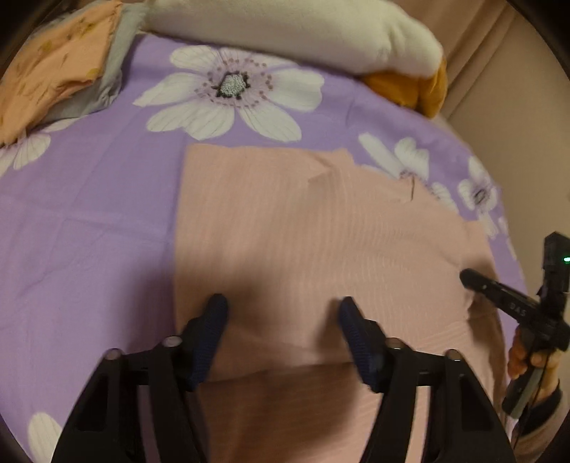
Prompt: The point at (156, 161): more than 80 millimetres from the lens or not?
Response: yes

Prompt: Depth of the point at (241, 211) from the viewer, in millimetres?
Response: 143 millimetres

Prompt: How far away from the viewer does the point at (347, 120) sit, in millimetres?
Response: 272 millimetres

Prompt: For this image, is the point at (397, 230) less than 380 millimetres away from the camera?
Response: yes

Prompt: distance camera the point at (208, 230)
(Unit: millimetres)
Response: 127 millimetres

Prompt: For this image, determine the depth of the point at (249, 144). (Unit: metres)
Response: 0.190 metres

